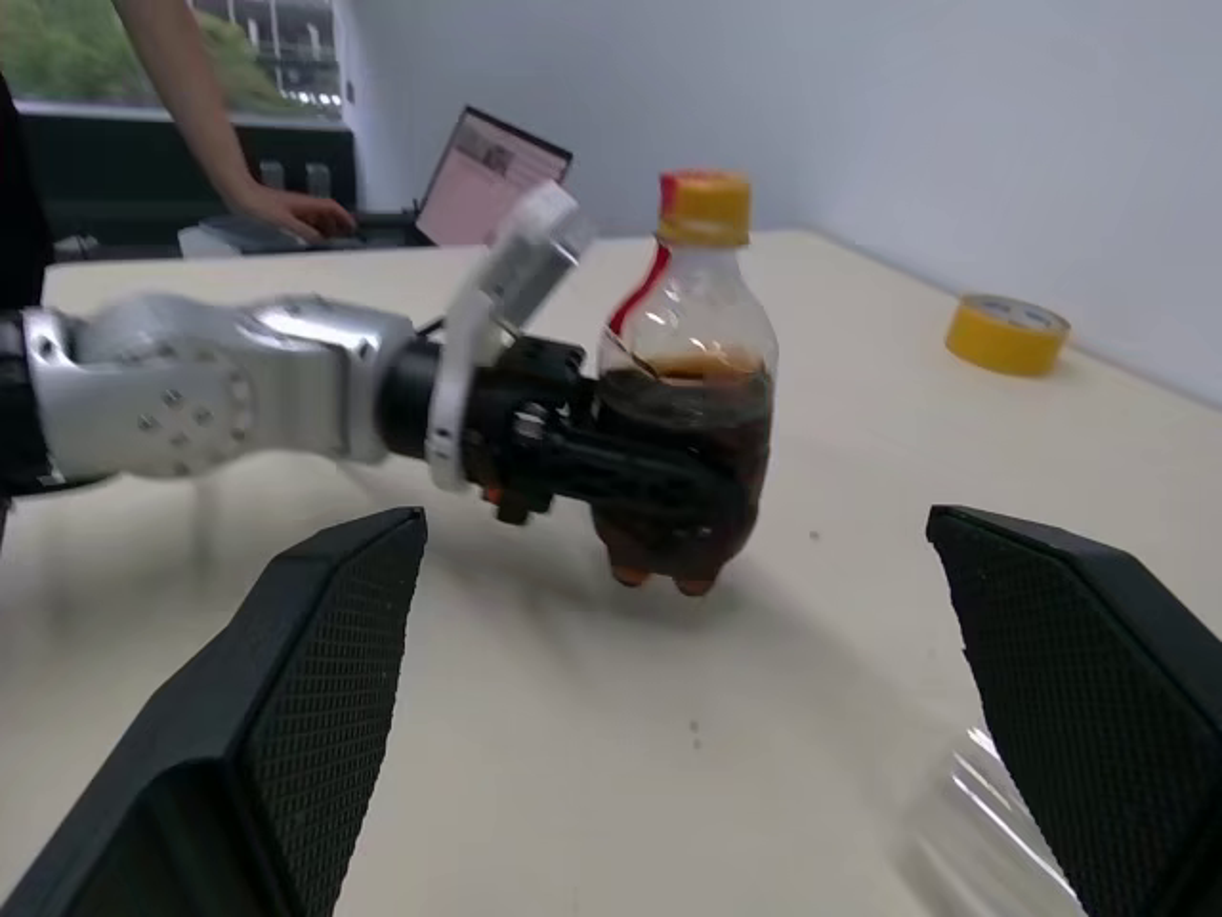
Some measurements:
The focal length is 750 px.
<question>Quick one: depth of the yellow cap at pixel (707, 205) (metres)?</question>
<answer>0.238 metres</answer>
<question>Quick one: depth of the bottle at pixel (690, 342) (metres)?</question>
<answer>0.251 metres</answer>
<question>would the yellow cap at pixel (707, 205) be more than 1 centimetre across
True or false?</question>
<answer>True</answer>
